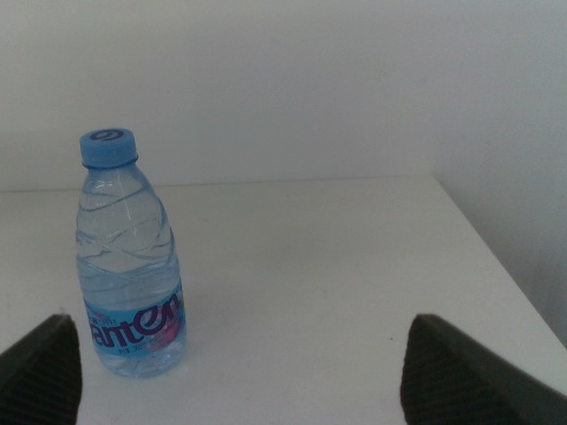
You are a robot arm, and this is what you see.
Before I do anything, I need to know how wide the bottle at (x=128, y=265) is.

Roughly 6 centimeters

Work out how long the bottle at (x=128, y=265) is.

Roughly 17 centimeters

Depth to the bottle at (x=128, y=265), please.

Roughly 32 centimeters

